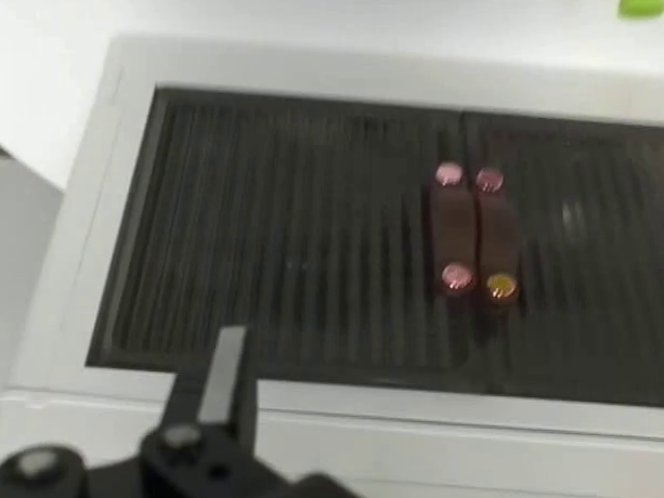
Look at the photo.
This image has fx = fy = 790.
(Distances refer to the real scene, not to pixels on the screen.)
The estimated distance from point (569, 120) to point (402, 202) is 0.131 meters.
The depth at point (189, 270) is 0.419 meters.
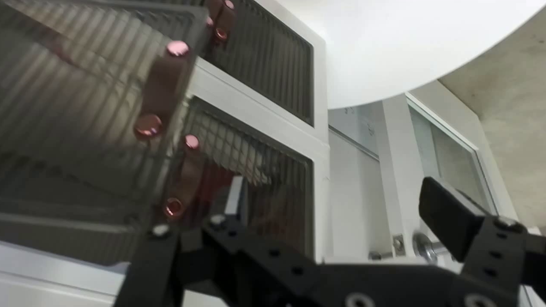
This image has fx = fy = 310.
The estimated distance from point (526, 62) to point (210, 26) is 1.693 meters.
The depth at point (177, 243) is 0.103 meters.
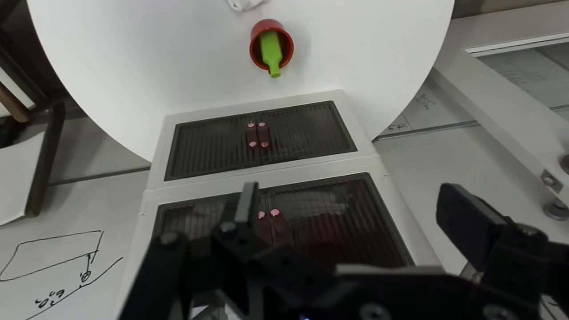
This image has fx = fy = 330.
The estimated distance from point (62, 96) to point (478, 191) is 1.477 meters.
The depth at point (381, 67) is 0.812 meters.
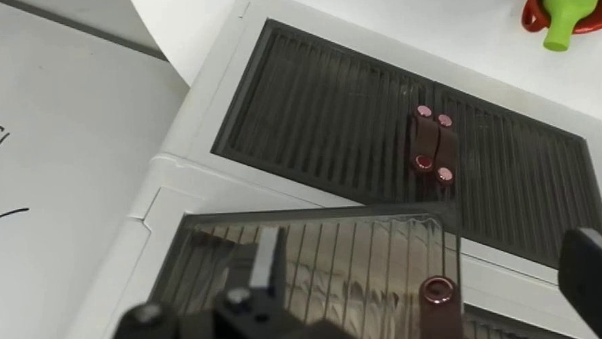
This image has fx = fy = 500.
The estimated distance from point (467, 243) to point (451, 108) is 0.174 meters.
The depth at point (303, 149) is 0.441 meters.
